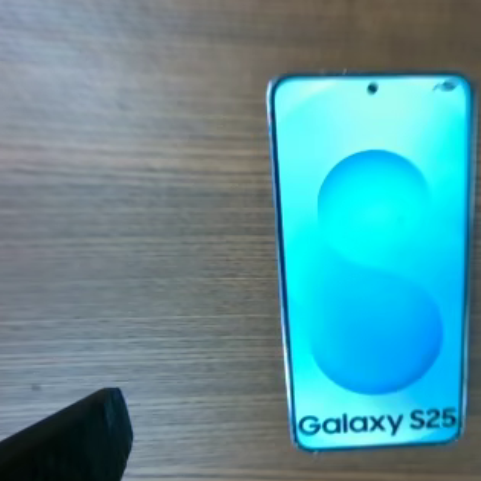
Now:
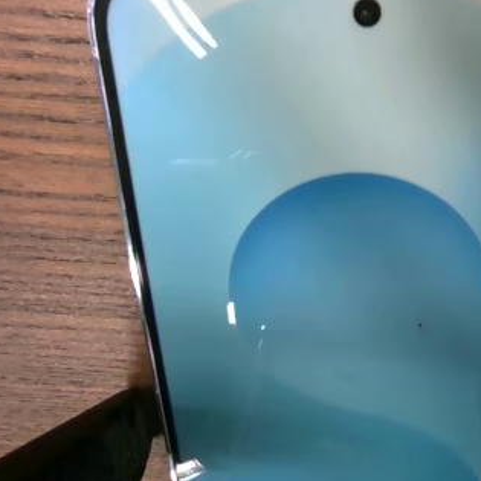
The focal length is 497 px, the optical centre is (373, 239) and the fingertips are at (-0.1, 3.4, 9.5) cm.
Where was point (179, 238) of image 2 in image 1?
[298, 187]
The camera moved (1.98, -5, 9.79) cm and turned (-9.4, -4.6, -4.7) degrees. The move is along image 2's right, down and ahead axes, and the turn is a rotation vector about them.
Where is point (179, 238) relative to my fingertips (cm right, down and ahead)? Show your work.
Same point in image 1: (298, 187)
Lens distortion: small
With the camera's turn undone = (298, 187) rotated by (9.4, 4.6, 4.7) degrees = (345, 99)
Shift in x = 345 - 179 = 166 px
Pixels from centre = 345 - 373 = -28 px
Depth = (focal length * move right - pixels from centre * move ahead) / shift = (497 * 1.98 - (-28) * 9.79) / 166 = (984.06 - (-274.12)) / 166 = 1258.18 / 166 = 7.6 cm
Right of the camera = (x - centre x) * depth / focal length = (179 - 373) * 7.6 / 497 = -3.0 cm
Down from the camera = (y - centre y) * depth / focal length = (238 - 239) * 7.6 / 497 = 0.0 cm
Offset = (right, down, depth) - fingertips = (-3.0, 0.0, 7.6) - (-0.1, 3.4, 9.5) = (-2.9, -3.4, -1.9) cm
Is that point where the fingertips would close? no
